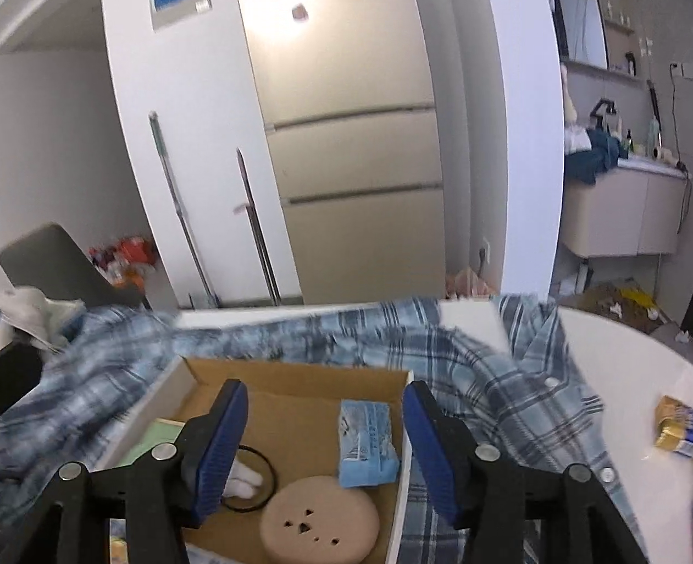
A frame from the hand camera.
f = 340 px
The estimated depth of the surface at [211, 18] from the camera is 1.133 metres.
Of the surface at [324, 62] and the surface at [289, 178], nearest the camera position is the surface at [324, 62].
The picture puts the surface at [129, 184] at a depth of 2.845 metres.
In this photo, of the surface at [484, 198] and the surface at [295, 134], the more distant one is the surface at [484, 198].
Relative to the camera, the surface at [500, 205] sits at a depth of 1.173 metres.
